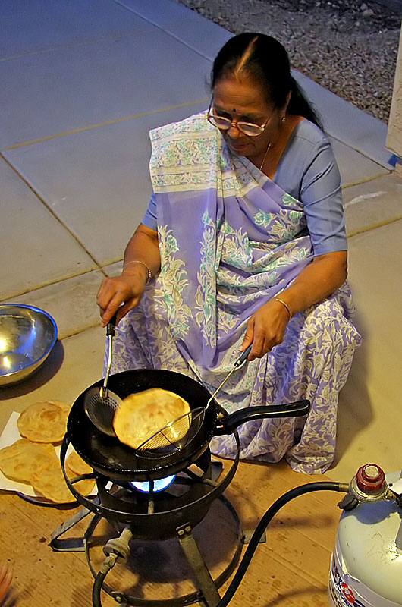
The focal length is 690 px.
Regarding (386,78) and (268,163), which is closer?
(268,163)

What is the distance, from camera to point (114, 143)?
3193 mm

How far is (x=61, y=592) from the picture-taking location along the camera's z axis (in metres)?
1.48

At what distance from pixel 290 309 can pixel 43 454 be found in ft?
2.48

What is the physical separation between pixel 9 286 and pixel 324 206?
127 cm

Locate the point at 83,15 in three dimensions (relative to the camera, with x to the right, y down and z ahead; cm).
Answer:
(-77, -188, 453)

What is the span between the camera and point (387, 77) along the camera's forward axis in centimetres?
372

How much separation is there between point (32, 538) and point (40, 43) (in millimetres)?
3383

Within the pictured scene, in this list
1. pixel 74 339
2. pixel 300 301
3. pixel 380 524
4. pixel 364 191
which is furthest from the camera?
pixel 364 191

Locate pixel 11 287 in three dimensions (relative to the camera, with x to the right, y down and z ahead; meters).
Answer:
(-0.66, -0.05, 2.40)

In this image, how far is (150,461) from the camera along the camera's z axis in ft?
4.08

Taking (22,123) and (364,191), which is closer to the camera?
(364,191)

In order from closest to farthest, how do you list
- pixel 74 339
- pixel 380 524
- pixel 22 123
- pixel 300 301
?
pixel 380 524 < pixel 300 301 < pixel 74 339 < pixel 22 123

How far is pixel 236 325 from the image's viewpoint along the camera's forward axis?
5.50ft

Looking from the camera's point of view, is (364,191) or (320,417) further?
(364,191)

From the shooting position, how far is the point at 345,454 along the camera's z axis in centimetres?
179

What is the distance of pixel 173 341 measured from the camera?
5.72 feet

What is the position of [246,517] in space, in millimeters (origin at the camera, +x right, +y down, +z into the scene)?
(106, 503, 1625)

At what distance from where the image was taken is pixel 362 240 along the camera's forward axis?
2.57 meters

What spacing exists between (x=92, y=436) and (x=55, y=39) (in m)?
3.52

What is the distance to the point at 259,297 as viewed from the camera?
1645 millimetres

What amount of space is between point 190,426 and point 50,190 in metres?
1.87

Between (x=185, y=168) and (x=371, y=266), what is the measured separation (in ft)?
3.40
